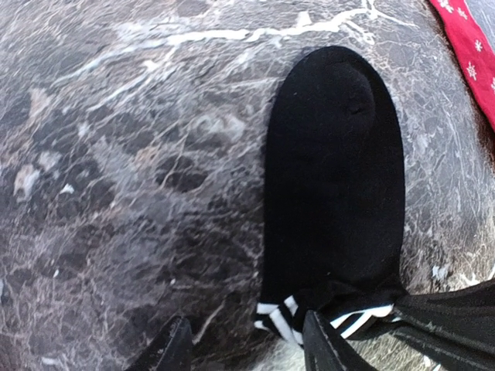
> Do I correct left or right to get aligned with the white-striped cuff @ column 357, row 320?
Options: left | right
right
